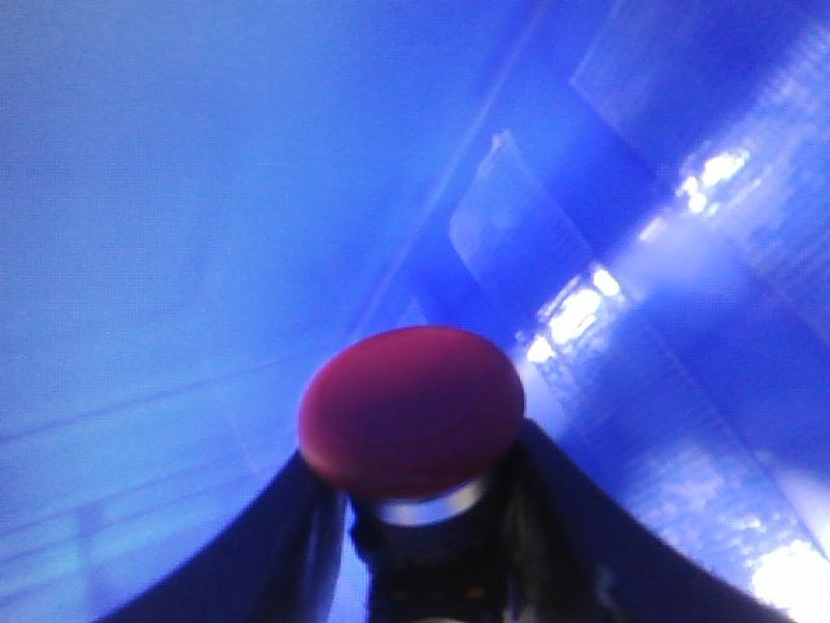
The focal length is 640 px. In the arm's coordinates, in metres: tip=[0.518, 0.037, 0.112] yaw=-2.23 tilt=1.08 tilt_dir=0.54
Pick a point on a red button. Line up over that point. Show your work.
Red button: pixel (413, 409)
Going straight down, the gripper lands at: (597, 438)
Error right in the image ~ 0.020 m (as if seen from straight overhead; perspective puts the point's pixel left of the landing spot)
Error up in the image ~ 0.017 m
Image right, in the arm's axes = (cos(yaw), sin(yaw)) = (cos(-2.23), sin(-2.23)) = (-0.612, -0.790)
Image up, in the arm's axes = (-sin(yaw), cos(yaw)) = (0.790, -0.612)
Move = error right * image right + error up * image up = 0.020 * (-0.612, -0.790) + 0.017 * (0.790, -0.612) = (0.001, -0.026) m
Goal = tip + move = (0.518, 0.037) + (0.001, -0.026) = (0.519, 0.011) m
Length of the move = sqrt(0.001**2 + (-0.026)**2) = 0.026 m
Lined up before moving (within 0.02 m)? 0.026 >= 0.02, so no
